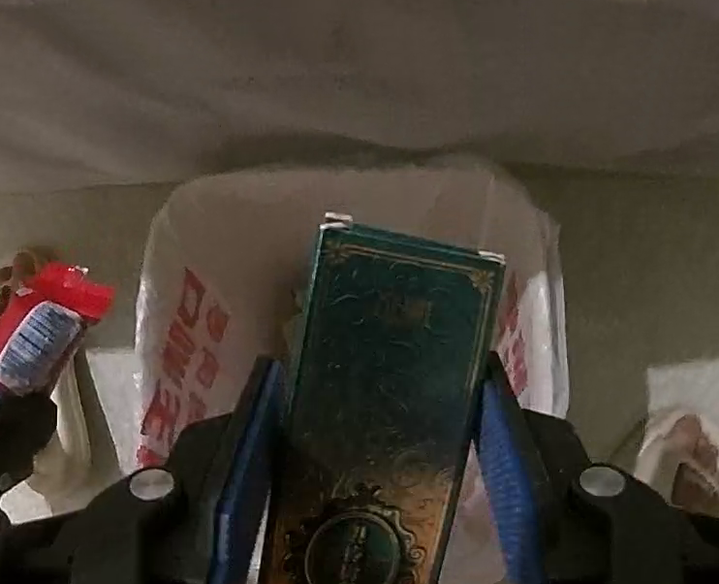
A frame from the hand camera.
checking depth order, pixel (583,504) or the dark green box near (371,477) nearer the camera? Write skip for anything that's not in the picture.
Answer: pixel (583,504)
